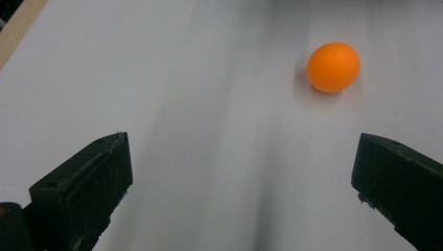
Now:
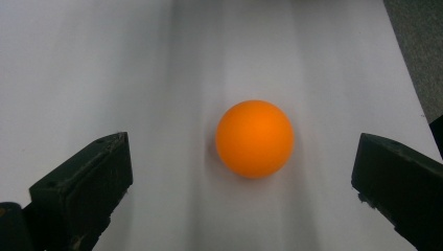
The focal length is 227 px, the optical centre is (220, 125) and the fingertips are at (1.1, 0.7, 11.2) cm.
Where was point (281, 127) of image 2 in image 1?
[351, 58]
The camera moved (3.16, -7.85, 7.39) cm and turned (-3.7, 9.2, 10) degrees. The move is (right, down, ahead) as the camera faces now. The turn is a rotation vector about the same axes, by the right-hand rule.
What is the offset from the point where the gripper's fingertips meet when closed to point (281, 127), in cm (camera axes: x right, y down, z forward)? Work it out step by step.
In image 1: (351, 58)
Lens distortion: small
With the camera's turn undone = (351, 58) rotated by (3.7, -9.2, -10) degrees = (295, 29)
Shift in y = 29 - 127 = -98 px
Pixels from centre = 29 - 125 = -96 px
Depth = (focal length * move down - pixels from centre * move ahead) / shift = (227 * (-7.85) - (-96) * 7.39) / (-98) = (-1781.95 - (-709.44)) / (-98) = -1072.51 / (-98) = 10.9 cm
Right of the camera = (x - centre x) * depth / focal length = (281 - 220) * 10.9 / 227 = 2.9 cm
Down from the camera = (y - centre y) * depth / focal length = (127 - 125) * 10.9 / 227 = 0.1 cm
Offset = (right, down, depth) - fingertips = (2.9, 0.1, 10.9) - (1.1, 0.7, 11.2) = (1.8, -0.6, -0.3) cm
Between the fingers? yes
